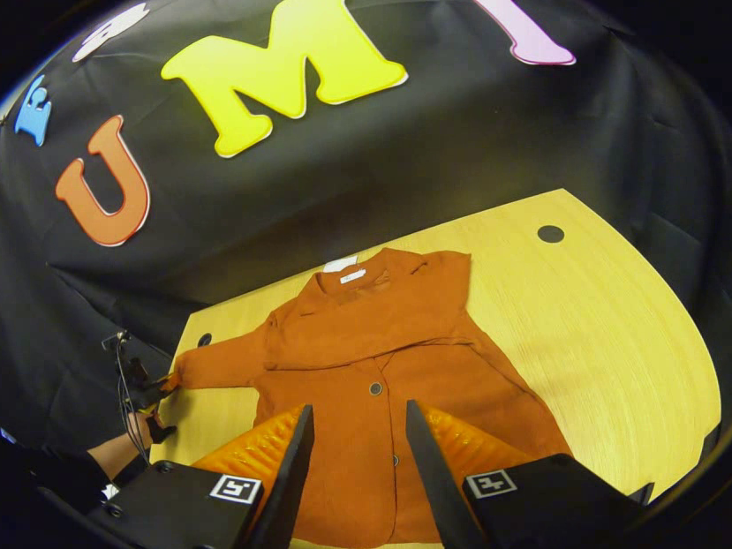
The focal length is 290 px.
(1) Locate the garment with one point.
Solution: column 390, row 362
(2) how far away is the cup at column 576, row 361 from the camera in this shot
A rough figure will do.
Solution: The camera can't see the cup from here.
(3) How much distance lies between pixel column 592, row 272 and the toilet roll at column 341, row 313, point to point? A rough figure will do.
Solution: The camera can't see the toilet roll from here.
